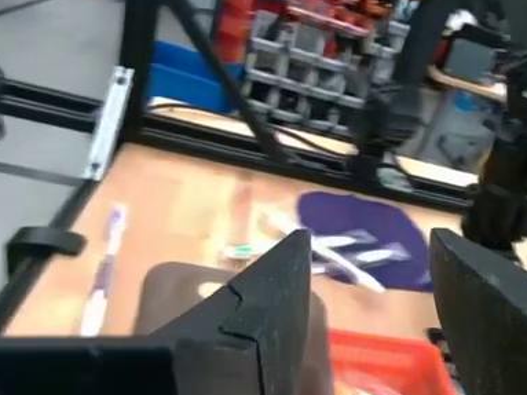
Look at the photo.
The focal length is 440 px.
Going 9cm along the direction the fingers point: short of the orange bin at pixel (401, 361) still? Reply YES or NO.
YES
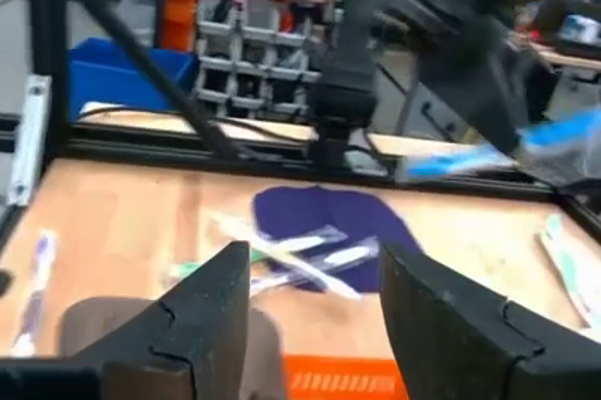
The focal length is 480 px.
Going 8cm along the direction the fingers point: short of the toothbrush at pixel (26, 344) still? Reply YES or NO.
YES
